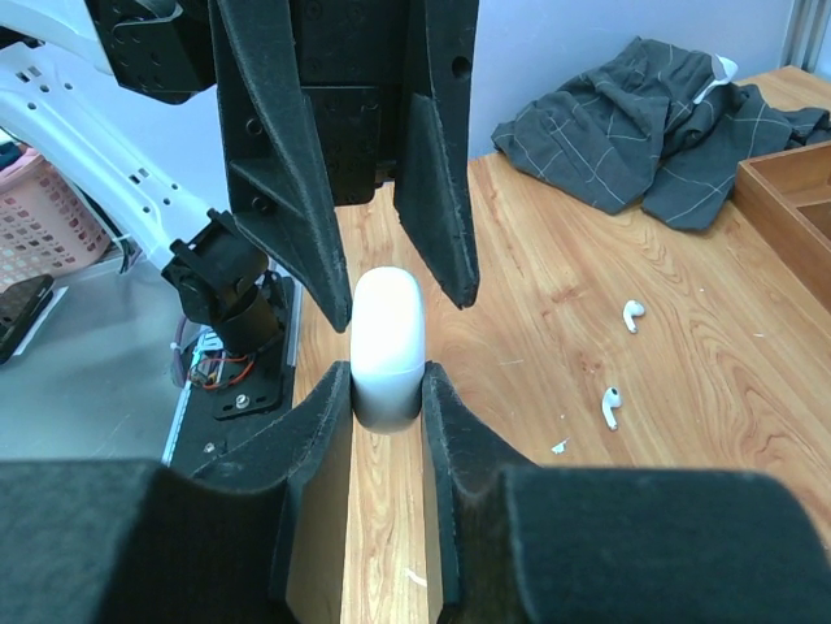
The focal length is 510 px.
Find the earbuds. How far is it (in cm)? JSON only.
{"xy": [632, 313], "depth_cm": 44.9}
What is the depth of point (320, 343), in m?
0.538
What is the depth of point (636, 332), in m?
0.441
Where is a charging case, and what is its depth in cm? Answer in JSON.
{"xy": [387, 339], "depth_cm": 12.8}
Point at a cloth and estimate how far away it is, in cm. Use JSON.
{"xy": [649, 117], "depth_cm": 55.9}
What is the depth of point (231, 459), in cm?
8.0
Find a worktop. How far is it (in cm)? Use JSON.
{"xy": [545, 260], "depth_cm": 53.9}
